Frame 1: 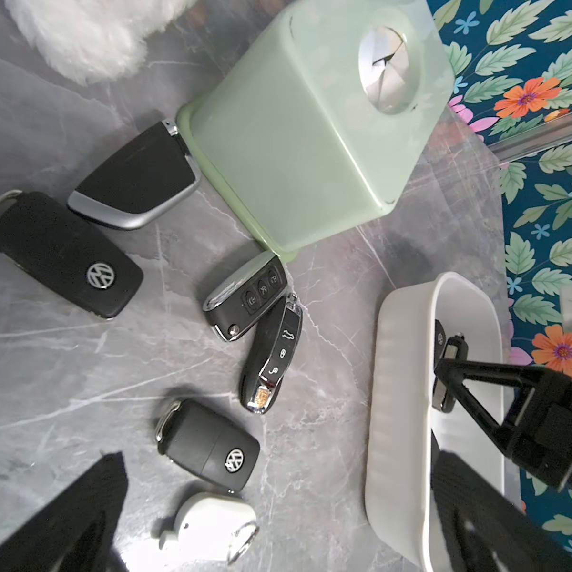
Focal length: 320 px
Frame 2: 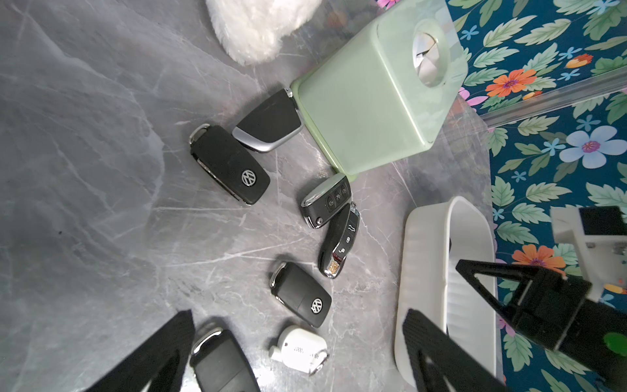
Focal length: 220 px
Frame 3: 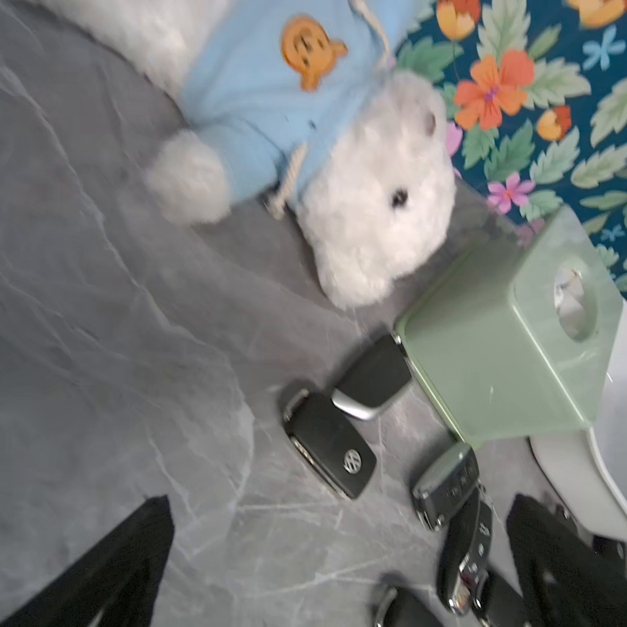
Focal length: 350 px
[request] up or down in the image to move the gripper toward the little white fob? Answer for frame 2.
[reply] down
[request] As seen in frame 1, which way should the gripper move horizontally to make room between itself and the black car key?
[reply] right
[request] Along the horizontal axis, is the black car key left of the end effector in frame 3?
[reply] Yep.
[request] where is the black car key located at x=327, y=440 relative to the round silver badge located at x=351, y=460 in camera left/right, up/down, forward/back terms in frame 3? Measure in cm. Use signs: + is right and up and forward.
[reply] -1.5, 1.3, -0.4
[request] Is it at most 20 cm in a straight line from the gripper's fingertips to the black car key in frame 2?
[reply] Yep.
